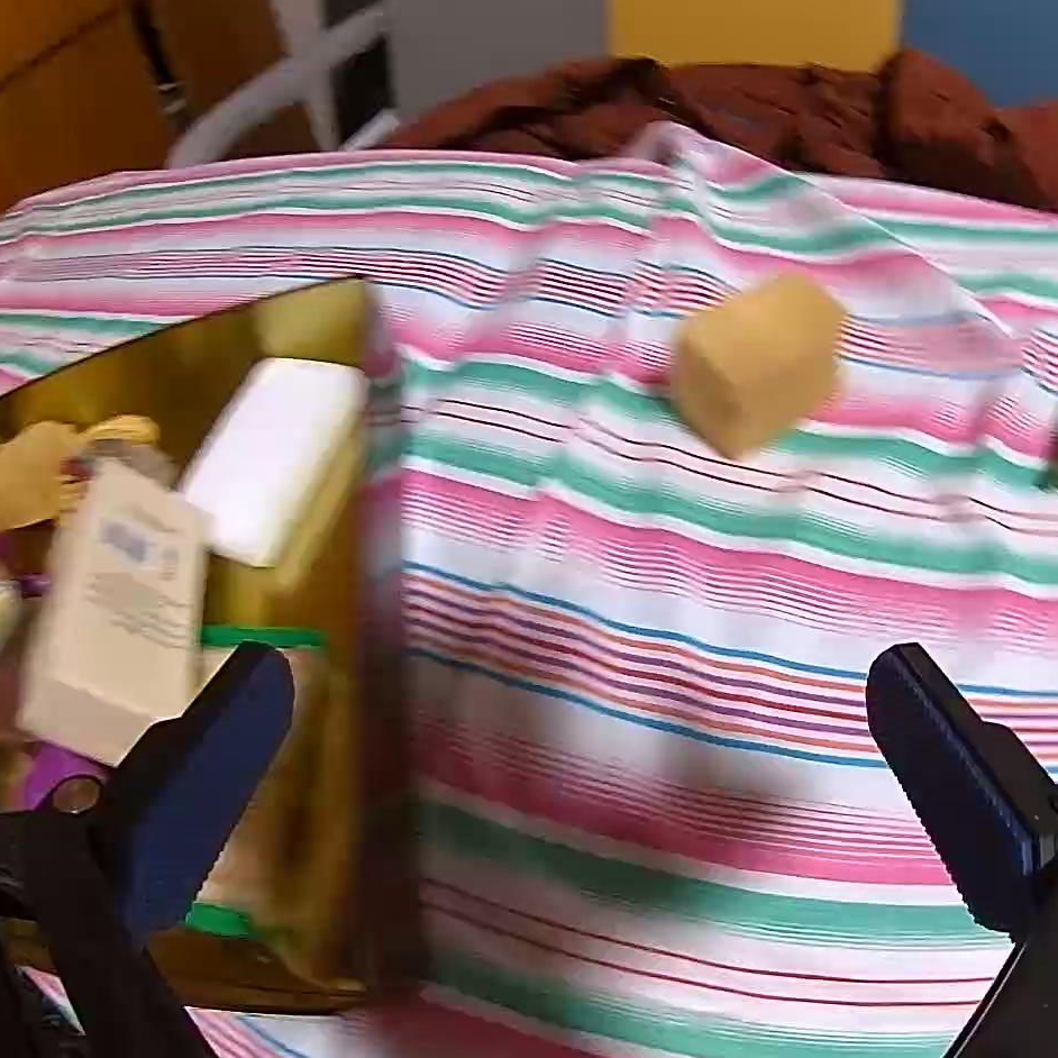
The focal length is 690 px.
For my lab report, what is the width of the sponge located at (751, 368)?
74 mm
How far is the sponge located at (751, 368) from where the picture was taken?
234 mm
